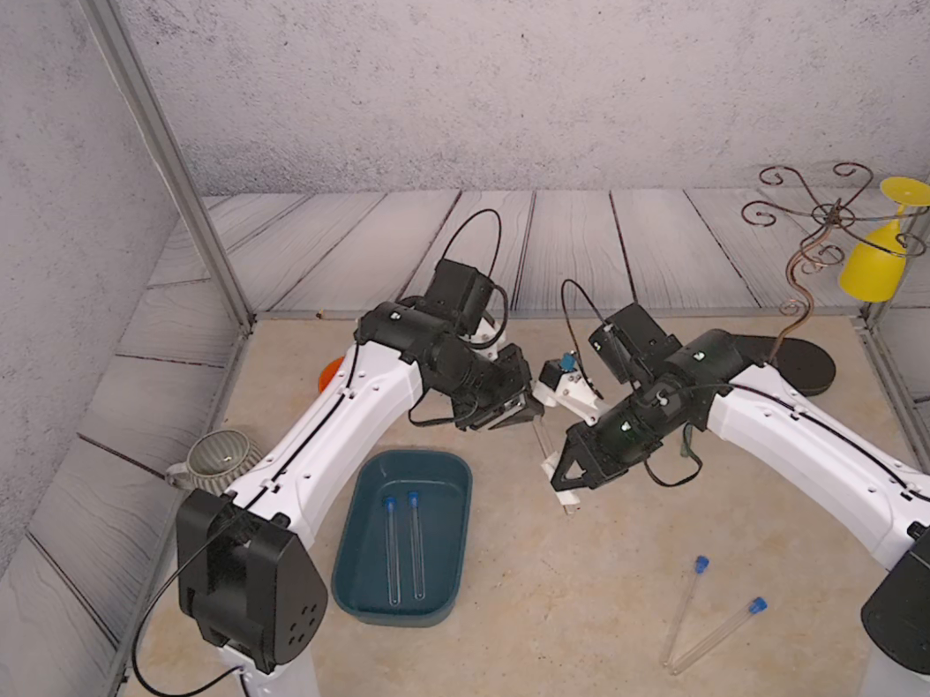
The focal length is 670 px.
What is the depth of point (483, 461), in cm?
103.2
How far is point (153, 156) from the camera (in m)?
0.986
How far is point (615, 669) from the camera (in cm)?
83.4
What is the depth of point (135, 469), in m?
0.939
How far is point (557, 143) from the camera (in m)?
1.020
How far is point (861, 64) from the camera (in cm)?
92.7
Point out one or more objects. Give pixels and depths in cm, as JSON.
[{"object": "yellow plastic goblet", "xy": [872, 270], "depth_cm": 99.2}, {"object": "black metal cup stand", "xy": [830, 226], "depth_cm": 92.3}, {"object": "teal plastic tray", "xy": [403, 542], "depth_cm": 93.7}]
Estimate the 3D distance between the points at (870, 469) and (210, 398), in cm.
105.1
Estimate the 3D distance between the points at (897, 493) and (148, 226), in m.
1.008
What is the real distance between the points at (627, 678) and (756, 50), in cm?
84.6
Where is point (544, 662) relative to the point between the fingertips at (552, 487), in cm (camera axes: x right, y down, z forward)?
-0.7, 23.3, 7.1
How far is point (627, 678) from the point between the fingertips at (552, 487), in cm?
27.2
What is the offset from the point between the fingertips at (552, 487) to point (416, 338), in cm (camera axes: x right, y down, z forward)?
-12.8, -16.5, -18.1
